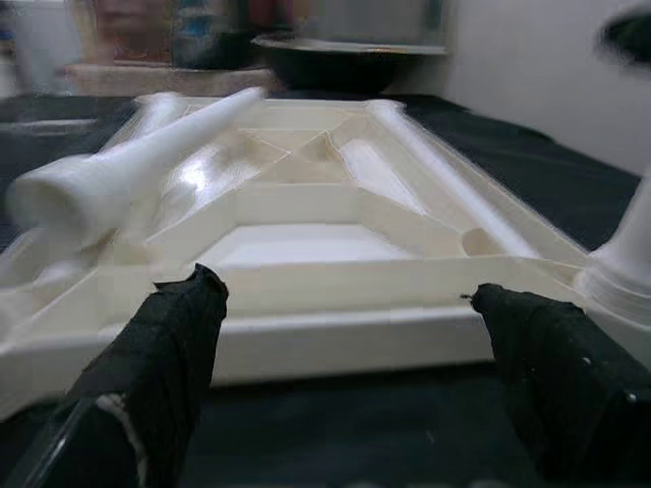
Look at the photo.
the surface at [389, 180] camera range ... 325 mm
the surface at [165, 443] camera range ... 69 mm
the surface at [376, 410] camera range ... 158 mm
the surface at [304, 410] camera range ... 155 mm
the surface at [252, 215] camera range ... 257 mm
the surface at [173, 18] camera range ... 863 mm
